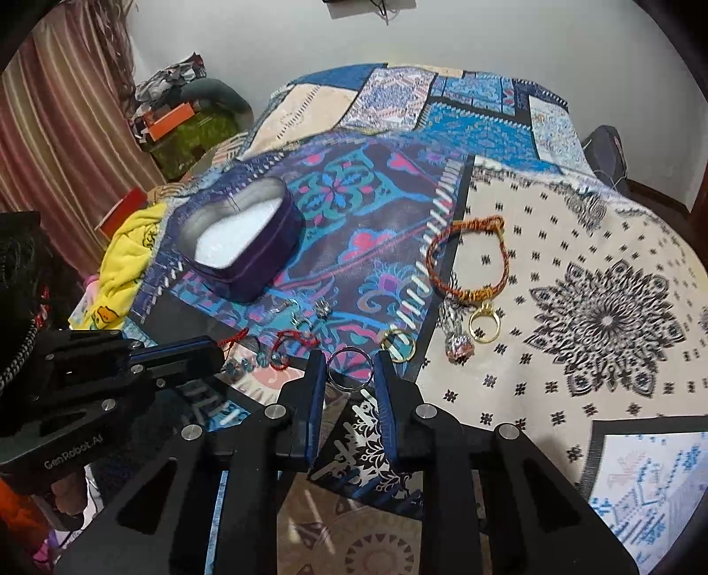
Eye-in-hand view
The segment joining the beaded charm seen at 458,343 and the yellow towel seen at 128,252 has a length of 59.0 centimeters.
Comparing the beaded charm seen at 458,343 and the spot at pixel 215,147, the more distant object is the spot at pixel 215,147.
Along the camera's viewing axis, the yellow towel seen at 128,252 is 42.6 centimeters out.
Of the pair the spot at pixel 320,63 and the spot at pixel 212,352, the one farther out is the spot at pixel 320,63.
The z-distance from the camera to the spot at pixel 210,318 is 17.5 centimeters.
